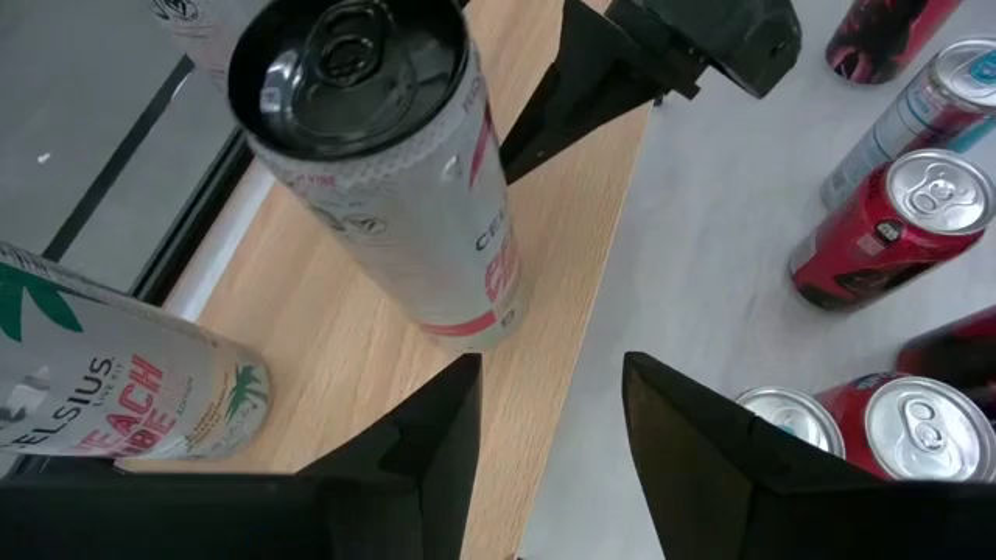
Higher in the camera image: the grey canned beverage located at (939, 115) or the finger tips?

the grey canned beverage located at (939, 115)

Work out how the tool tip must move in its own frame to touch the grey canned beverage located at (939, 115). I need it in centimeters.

24.7 cm right, 4.9 cm up, 21.5 cm forward

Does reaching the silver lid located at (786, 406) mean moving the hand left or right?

right

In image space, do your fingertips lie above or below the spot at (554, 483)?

above

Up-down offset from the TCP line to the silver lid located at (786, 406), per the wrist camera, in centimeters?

7.5 cm down

